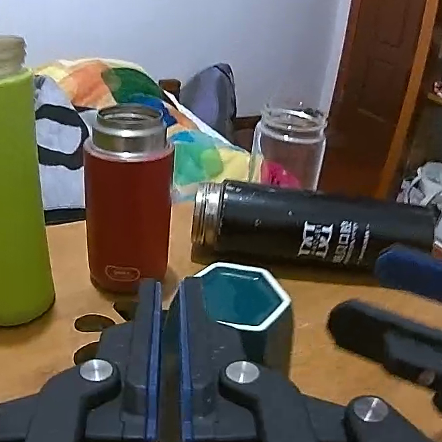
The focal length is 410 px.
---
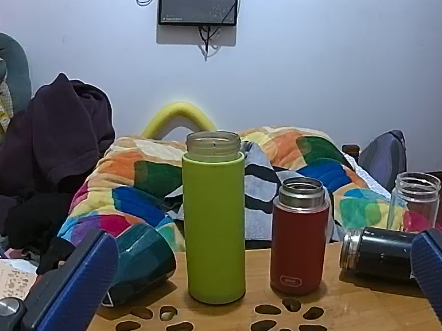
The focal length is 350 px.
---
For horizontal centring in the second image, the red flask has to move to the left.
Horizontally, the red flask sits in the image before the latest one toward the left.
